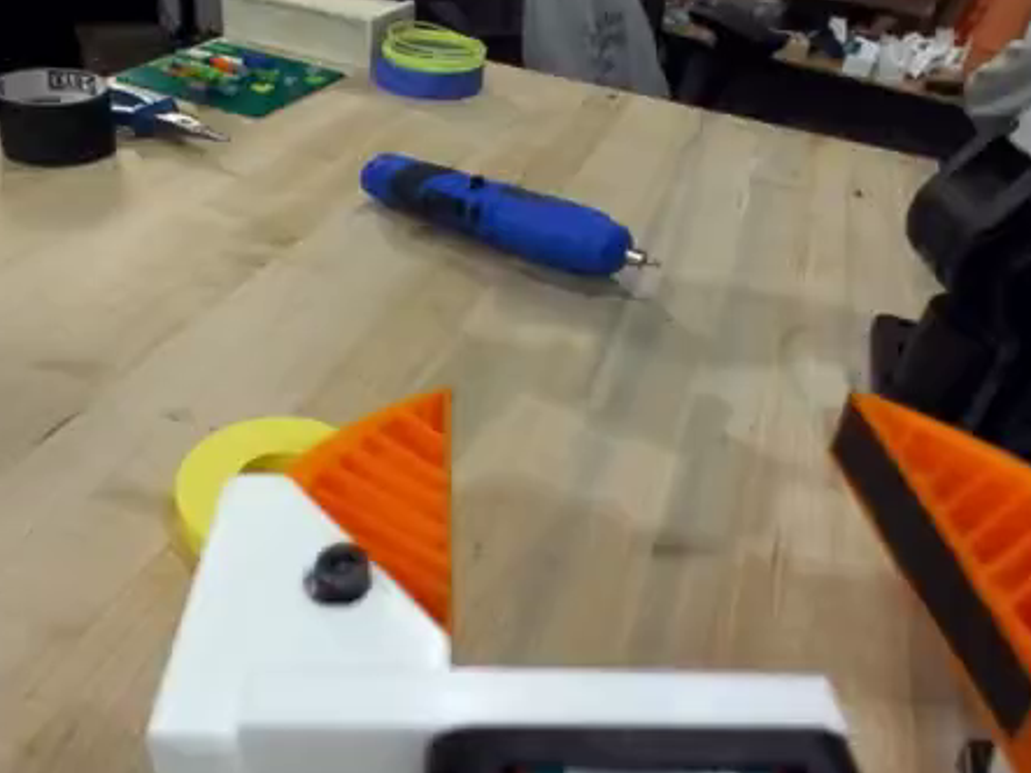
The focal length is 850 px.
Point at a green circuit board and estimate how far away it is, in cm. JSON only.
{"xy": [208, 73], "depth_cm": 82.7}
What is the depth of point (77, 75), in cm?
68.0
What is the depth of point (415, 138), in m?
0.77
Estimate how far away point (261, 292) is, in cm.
53.0
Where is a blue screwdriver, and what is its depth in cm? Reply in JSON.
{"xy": [499, 215], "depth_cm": 58.0}
